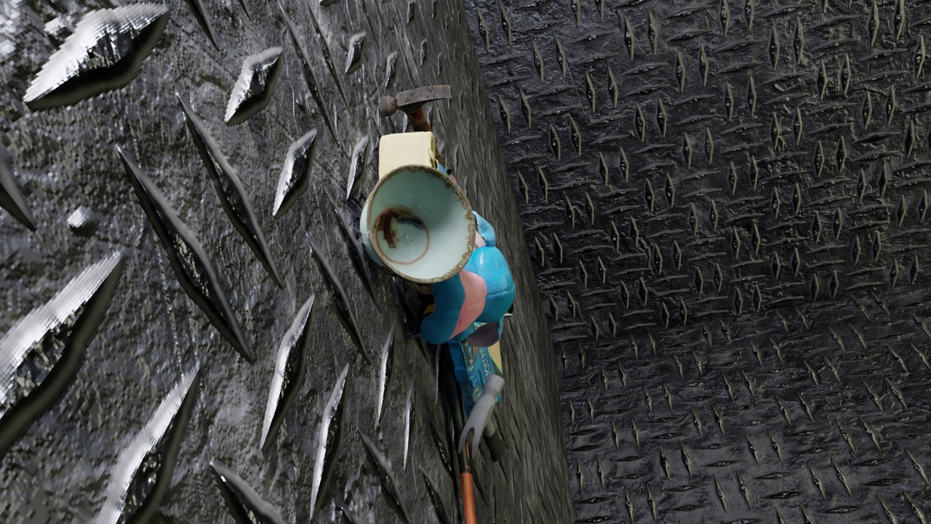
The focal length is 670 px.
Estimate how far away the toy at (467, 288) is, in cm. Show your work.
Edge pixels: (478, 213), (428, 343)
Actual span ~ 21.5 cm
Span in pixels = sqrt((478 - 428)**2 + (343 - 213)**2) = 139 px
Distance from the camera = focal length * actual span / span in pixels = 670 * 21.5 / 139 = 103.6 cm
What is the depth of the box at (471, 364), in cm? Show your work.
Edge pixels: (450, 340), (466, 416)
Actual span ~ 13.6 cm
Span in pixels = sqrt((466 - 450)**2 + (416 - 340)**2) = 78 px
Distance from the camera = focal length * actual span / span in pixels = 670 * 13.6 / 78 = 116.8 cm
